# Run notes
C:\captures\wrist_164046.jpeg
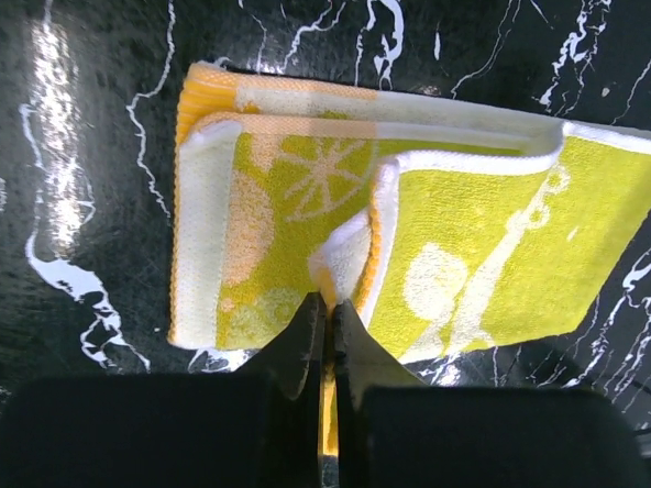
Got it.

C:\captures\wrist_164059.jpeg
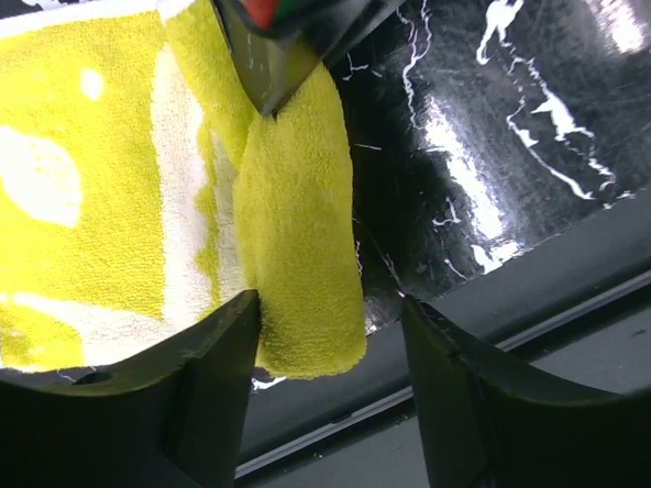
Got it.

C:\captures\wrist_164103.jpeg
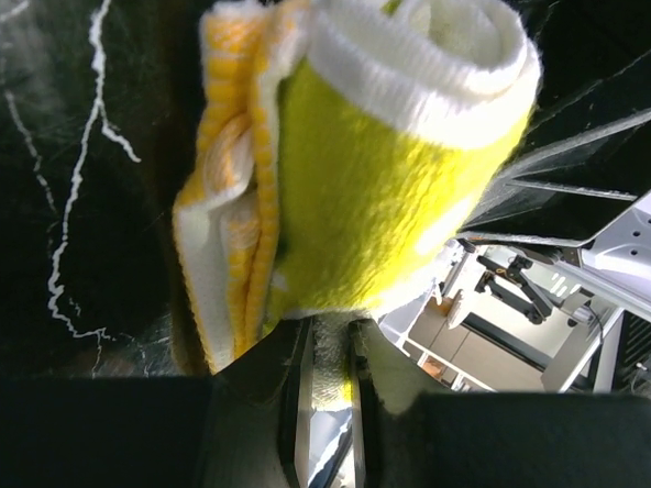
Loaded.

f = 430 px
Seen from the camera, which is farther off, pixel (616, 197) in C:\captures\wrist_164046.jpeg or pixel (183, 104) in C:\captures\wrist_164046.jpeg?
pixel (616, 197) in C:\captures\wrist_164046.jpeg
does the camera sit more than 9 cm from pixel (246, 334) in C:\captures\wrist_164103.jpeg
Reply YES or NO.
YES
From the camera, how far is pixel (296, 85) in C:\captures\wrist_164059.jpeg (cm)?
11.0
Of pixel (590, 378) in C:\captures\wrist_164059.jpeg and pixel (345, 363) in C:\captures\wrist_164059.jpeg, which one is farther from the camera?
pixel (590, 378) in C:\captures\wrist_164059.jpeg
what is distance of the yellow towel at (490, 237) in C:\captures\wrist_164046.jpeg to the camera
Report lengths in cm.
20.1
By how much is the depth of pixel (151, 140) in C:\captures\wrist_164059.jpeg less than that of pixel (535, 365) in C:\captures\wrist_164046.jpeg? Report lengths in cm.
15.2
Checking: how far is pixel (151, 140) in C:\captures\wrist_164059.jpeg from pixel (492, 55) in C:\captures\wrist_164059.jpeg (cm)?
12.4
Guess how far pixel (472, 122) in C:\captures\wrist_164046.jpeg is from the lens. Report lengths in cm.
19.1
